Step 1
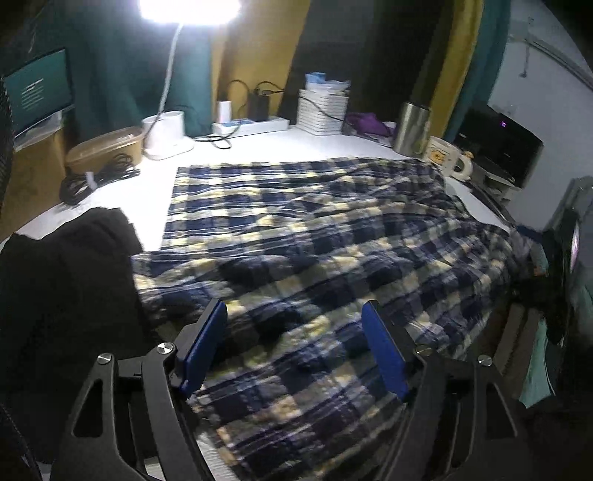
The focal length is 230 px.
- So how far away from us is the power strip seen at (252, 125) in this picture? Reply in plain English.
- Somewhere near 48.7 cm.
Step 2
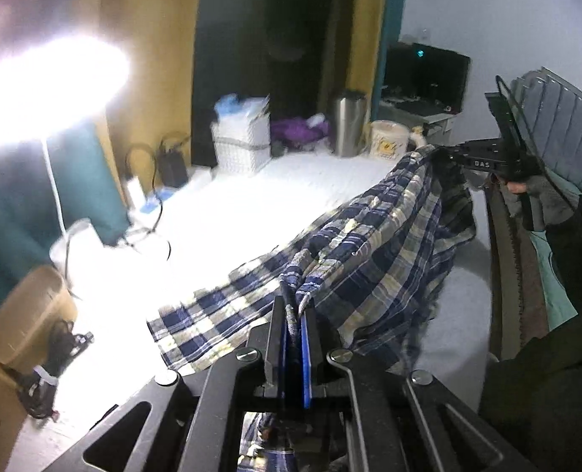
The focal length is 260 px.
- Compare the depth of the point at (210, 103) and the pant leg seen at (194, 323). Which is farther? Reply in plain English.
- The point at (210, 103) is farther.
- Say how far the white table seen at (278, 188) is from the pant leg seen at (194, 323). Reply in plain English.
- It's about 31.7 cm.
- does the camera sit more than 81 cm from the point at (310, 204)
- No.
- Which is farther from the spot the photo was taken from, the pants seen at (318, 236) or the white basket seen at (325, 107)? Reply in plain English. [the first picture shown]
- The white basket, it's more distant.
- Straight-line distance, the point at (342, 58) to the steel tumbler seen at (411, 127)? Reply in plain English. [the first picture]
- About 29.3 cm.
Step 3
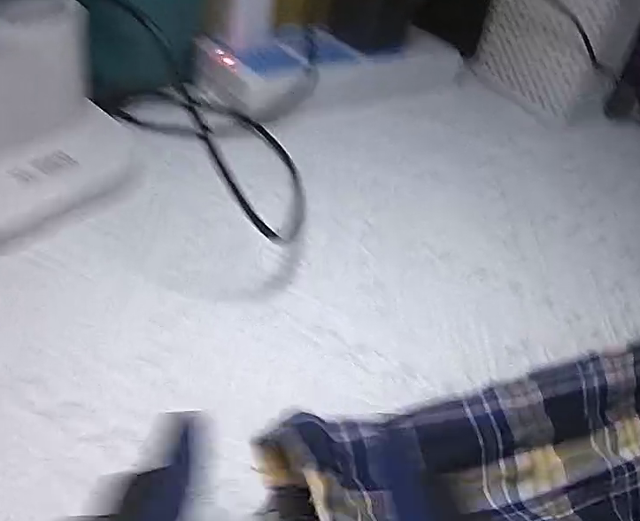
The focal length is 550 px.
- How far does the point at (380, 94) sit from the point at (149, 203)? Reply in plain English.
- Estimated: 18.6 cm.
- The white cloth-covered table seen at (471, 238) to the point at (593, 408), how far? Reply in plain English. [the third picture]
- Estimated: 11.4 cm.
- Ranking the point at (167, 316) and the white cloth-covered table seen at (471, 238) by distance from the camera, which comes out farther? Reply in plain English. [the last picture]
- The white cloth-covered table seen at (471, 238), it's more distant.
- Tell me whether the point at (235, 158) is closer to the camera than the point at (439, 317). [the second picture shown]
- No.
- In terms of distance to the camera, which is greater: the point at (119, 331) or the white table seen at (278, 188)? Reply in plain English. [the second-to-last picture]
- I'd go with the white table seen at (278, 188).
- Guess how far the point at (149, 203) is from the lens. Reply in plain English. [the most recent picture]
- Approximately 23.8 cm.
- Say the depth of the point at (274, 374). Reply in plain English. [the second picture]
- Somewhere near 7.7 cm.
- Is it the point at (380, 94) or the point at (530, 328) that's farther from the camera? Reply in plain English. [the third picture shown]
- The point at (380, 94) is farther.
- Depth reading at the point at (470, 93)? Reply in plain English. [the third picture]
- The depth is 39.9 cm.
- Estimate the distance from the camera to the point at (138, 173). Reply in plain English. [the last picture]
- Around 25.2 cm.
